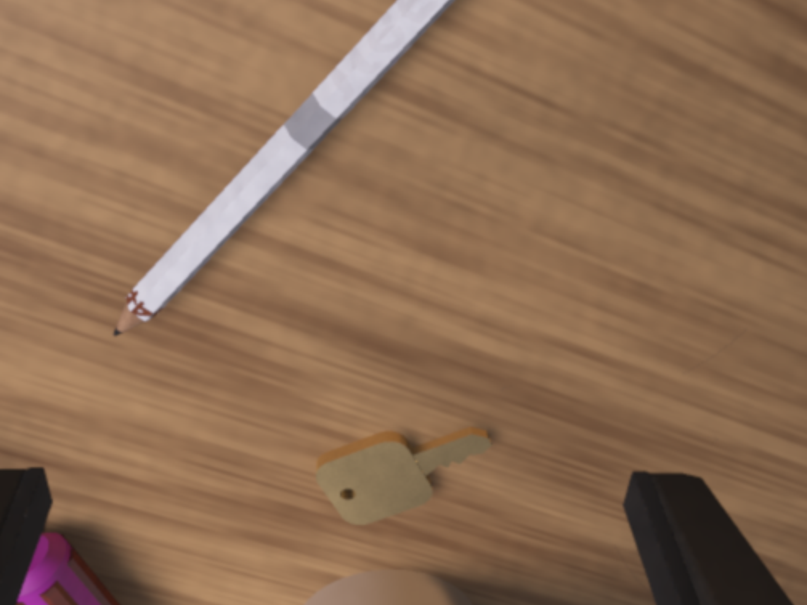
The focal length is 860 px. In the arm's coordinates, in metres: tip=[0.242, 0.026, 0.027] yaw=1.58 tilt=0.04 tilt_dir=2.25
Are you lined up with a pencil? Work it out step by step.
Pencil: at (358, 73)
Going straight down, the gripper lands at: (330, 208)
Gap right in the image ~ 0.005 m
Gap up in the image ~ 0.032 m
Image right, in the arm's axes = (cos(yaw), sin(yaw)) = (cos(1.58), sin(1.58)) = (-0.009, 1.000)
Image up, in the arm's axes = (-sin(yaw), cos(yaw)) = (-1.000, -0.009)
Move = gap right * image right + gap up * image up = 0.005 * (-0.009, 1.000) + 0.032 * (-1.000, -0.009) = (-0.032, 0.005) m
New position = tip + move = (0.242, 0.026) + (-0.032, 0.005) = (0.210, 0.031) m
Distance to move = sqrt((-0.032)**2 + 0.005**2) = 0.032 m
Lined up (within 0.02 m)? 0.032 >= 0.02, so no
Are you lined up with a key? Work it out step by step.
Key: at (390, 472)
Going straight down, the gripper lands at: (330, 208)
Gap right in the image ~ 0.015 m
Gap up in the image ~ -0.072 m
Image right, in the arm's axes = (cos(yaw), sin(yaw)) = (cos(1.58), sin(1.58)) = (-0.009, 1.000)
Image up, in the arm's axes = (-sin(yaw), cos(yaw)) = (-1.000, -0.009)
Move = gap right * image right + gap up * image up = 0.015 * (-0.009, 1.000) + (-0.072) * (-1.000, -0.009) = (0.072, 0.016) m
New position = tip + move = (0.242, 0.026) + (0.072, 0.016) = (0.314, 0.042) m
Distance to move = sqrt(0.072**2 + 0.016**2) = 0.074 m
Lined up (within 0.02 m)? 0.074 >= 0.02, so no
